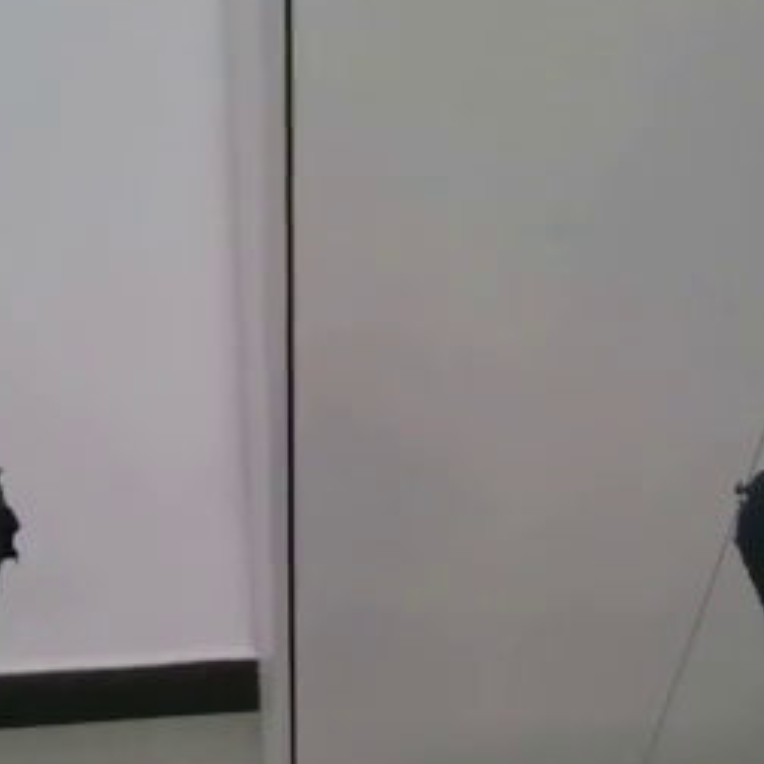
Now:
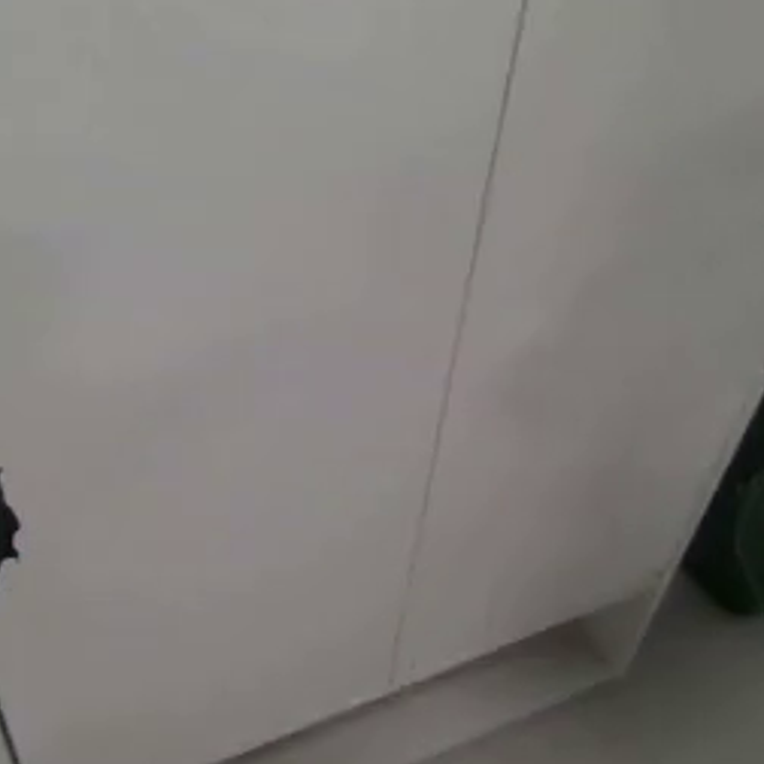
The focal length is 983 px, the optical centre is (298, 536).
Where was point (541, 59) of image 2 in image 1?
out of view
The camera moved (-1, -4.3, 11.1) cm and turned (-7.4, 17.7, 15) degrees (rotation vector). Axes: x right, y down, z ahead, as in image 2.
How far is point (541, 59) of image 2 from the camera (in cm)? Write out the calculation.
Match in image 1: out of view, so can't triangulate
Estimated depth ≈ 28.7 cm
